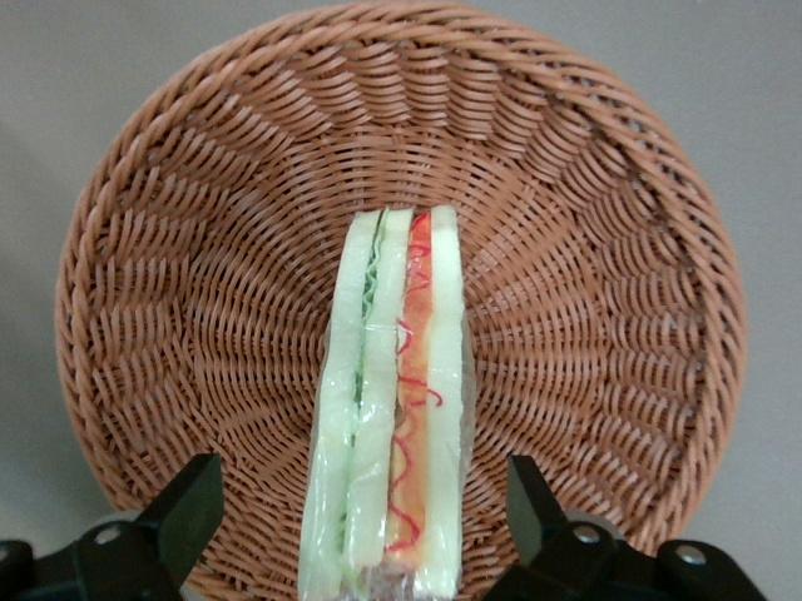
The fingertips will meet the basket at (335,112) after a gripper-frame move of 0.018 metres to the left, 0.129 metres up and 0.075 metres forward.
